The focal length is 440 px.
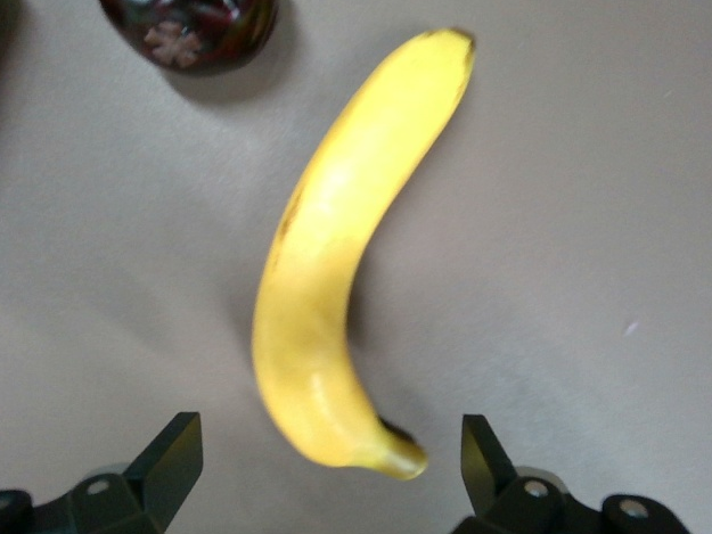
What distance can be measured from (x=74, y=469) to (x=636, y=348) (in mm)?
273

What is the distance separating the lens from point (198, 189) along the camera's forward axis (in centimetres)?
19.5

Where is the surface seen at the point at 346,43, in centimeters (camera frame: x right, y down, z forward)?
(-0.4, -9.7, 19.2)

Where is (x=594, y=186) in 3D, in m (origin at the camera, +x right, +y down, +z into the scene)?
(0.111, -0.038, 0.204)

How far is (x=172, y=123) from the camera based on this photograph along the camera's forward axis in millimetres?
191

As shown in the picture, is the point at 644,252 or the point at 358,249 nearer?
the point at 358,249

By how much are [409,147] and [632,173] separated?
0.117 metres

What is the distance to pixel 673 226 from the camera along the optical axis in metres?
0.207

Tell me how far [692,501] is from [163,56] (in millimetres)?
313

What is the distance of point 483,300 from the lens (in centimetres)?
20.6

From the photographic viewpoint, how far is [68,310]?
0.644ft

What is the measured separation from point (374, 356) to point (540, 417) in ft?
0.287

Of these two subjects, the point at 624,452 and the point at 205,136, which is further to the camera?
the point at 624,452

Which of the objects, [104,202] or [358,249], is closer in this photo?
[358,249]

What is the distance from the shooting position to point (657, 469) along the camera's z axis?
0.718ft

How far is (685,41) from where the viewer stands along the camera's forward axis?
0.200 m

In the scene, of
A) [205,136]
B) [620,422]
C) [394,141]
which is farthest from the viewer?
[620,422]

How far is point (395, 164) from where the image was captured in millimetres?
163

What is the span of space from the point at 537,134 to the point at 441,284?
81 mm

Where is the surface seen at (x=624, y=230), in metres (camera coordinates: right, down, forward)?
(0.127, -0.017, 0.206)

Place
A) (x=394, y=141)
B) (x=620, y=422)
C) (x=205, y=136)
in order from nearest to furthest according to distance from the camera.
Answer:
(x=394, y=141), (x=205, y=136), (x=620, y=422)

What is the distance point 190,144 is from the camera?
0.193 meters

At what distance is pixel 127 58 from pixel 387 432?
0.648 ft
